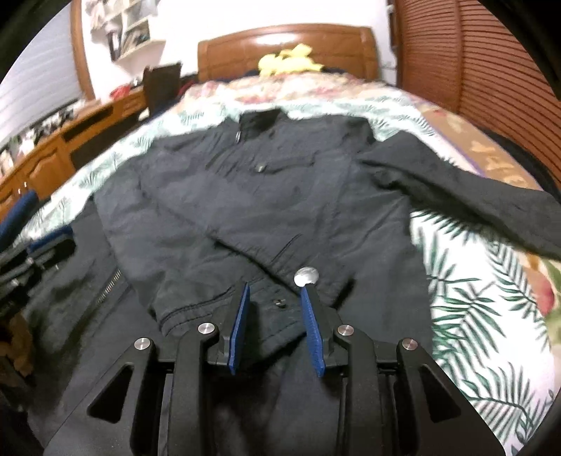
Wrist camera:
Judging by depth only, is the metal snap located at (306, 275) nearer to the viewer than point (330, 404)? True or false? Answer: false
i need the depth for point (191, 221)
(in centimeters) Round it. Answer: 20 centimeters
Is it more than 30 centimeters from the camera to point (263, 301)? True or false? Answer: false
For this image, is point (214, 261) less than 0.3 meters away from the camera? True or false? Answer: true
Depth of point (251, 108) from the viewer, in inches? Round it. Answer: 26 inches
